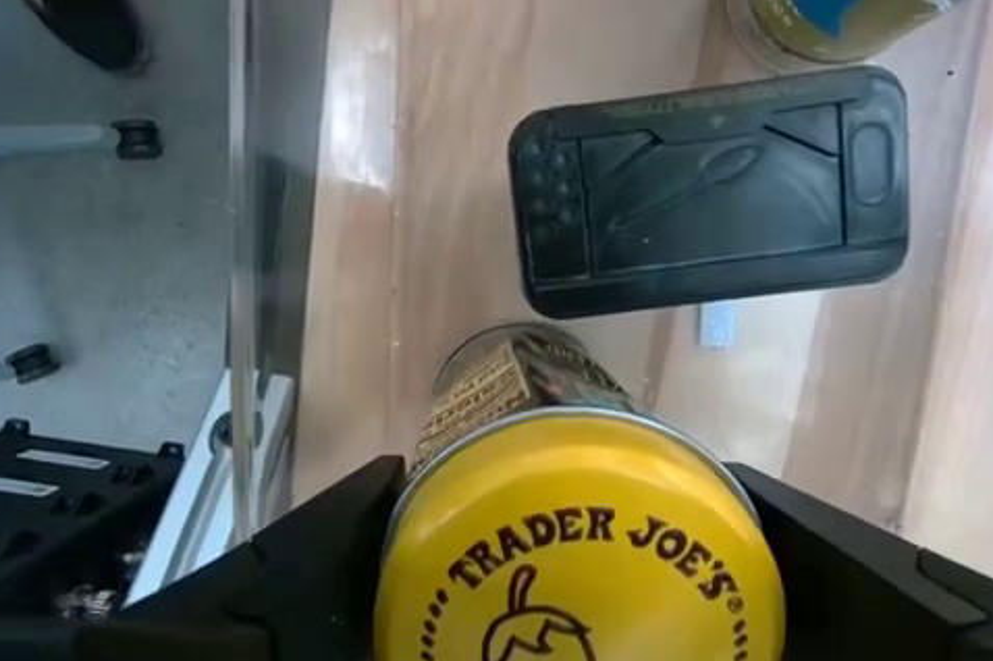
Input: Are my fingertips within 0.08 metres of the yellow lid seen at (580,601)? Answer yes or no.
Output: yes
